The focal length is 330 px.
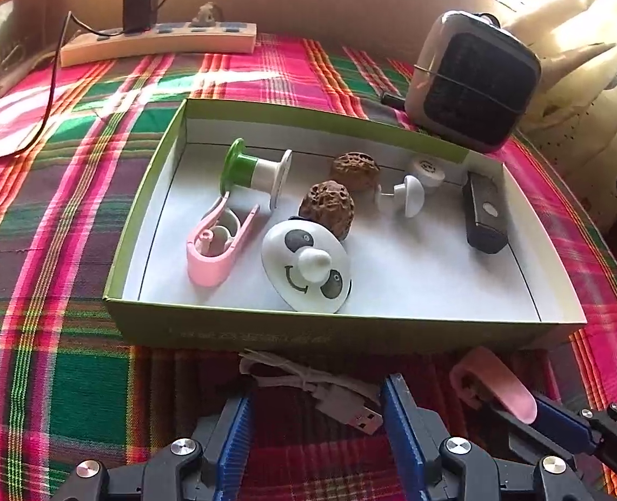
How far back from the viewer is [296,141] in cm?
21.7

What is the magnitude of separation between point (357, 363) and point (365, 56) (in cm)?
47.7

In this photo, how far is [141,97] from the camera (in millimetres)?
245

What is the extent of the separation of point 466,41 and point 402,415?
0.296 metres

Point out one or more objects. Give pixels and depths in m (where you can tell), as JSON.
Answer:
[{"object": "white knob", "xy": [405, 195], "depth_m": 0.190}, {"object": "panda toy", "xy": [306, 266], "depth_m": 0.134}, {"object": "pink clip", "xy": [216, 244], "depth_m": 0.145}, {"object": "green box", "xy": [265, 328], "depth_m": 0.112}, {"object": "white USB cable", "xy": [313, 387]}]

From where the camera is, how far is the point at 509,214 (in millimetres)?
223

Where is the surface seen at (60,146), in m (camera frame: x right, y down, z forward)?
(-0.183, -0.085, 0.190)

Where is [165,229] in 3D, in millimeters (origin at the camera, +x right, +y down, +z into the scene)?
(-72, -12, 158)

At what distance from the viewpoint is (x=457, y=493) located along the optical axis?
0.055m

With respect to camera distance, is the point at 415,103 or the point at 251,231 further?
the point at 415,103

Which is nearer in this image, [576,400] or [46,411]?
[46,411]

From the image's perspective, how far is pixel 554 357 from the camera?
6.59 inches

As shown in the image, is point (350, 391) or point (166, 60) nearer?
point (350, 391)

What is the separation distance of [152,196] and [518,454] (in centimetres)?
19.7

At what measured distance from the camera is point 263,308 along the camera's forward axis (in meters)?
0.144

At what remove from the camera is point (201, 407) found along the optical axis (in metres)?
0.113

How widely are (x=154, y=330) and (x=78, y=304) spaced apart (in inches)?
2.07

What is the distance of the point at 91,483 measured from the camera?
0.052 metres
